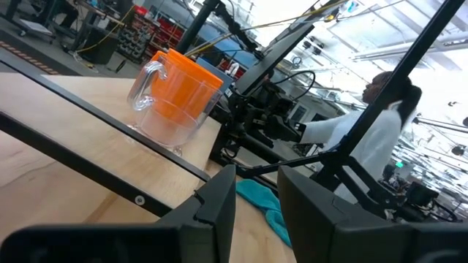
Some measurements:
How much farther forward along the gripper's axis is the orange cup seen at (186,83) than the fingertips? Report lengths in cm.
19.9 cm.
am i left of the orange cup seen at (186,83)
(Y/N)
N.
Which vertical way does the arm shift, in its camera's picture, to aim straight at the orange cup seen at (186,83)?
Up.
